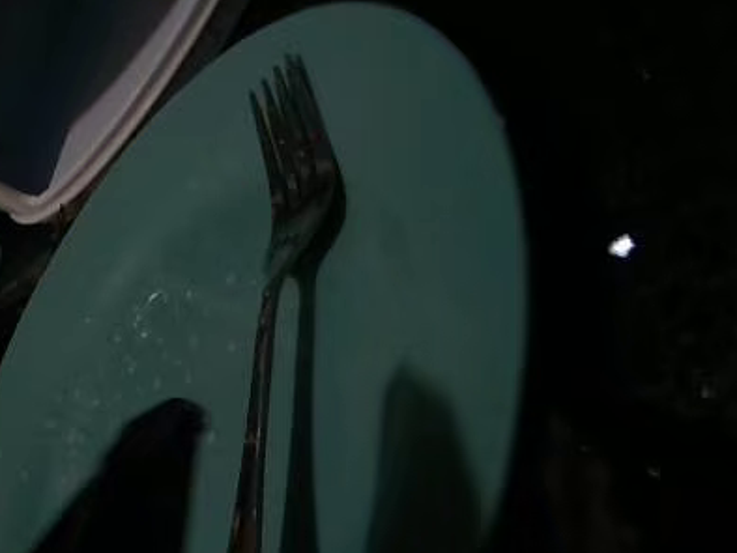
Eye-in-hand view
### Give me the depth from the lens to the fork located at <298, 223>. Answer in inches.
The camera is 6.7 inches from the fork located at <298, 223>.

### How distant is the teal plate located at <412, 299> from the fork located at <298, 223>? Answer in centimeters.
About 4.8 centimeters, straight-line.

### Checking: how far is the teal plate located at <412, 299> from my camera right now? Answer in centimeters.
About 13.2 centimeters.

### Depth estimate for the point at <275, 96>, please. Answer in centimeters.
Somewhere near 19.6 centimeters.

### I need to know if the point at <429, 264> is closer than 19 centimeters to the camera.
Yes

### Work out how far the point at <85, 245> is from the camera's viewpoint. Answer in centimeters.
Estimated at 25.7 centimeters.

